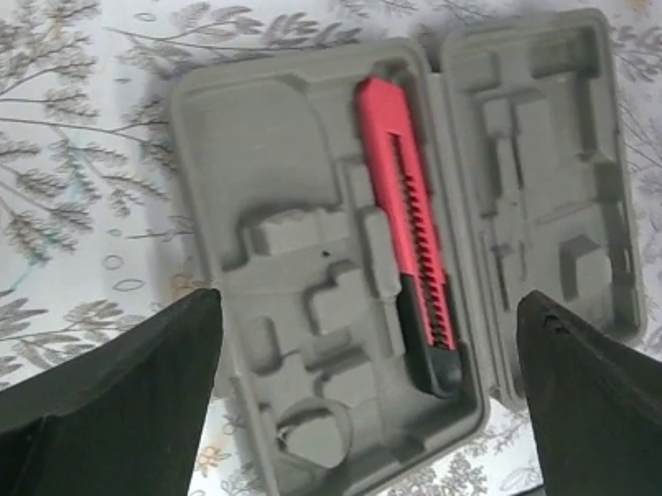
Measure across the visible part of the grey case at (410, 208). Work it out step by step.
Actual size: about 20.1 cm
Endpoints: (383, 42), (451, 448)
Apparent size = sqrt((451 - 383)^2 + (448 - 42)^2) = 412 px
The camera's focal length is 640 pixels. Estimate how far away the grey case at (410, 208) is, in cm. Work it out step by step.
Distance from the camera = focal length * actual size / apparent size = 640 * 20.1 / 412 = 31.2 cm
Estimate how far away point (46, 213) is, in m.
0.240
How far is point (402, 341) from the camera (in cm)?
31.6
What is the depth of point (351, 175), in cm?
29.6
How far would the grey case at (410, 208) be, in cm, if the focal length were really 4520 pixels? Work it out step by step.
Distance from the camera = focal length * actual size / apparent size = 4520 * 20.1 / 412 = 220.5 cm
